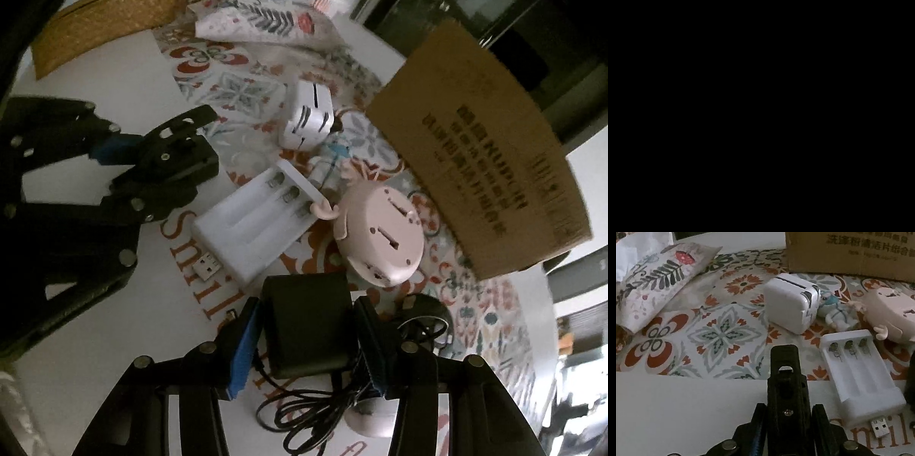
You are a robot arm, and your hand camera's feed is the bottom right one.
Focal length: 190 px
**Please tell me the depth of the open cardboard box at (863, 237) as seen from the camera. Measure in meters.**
0.185 meters.

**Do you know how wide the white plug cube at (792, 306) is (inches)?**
2.0 inches.

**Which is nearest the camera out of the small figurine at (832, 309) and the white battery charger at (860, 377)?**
The white battery charger.

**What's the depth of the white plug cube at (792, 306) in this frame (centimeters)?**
14.8 centimeters.

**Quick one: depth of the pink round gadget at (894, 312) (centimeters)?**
13.8 centimeters.

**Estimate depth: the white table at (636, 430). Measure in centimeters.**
11.9 centimeters.

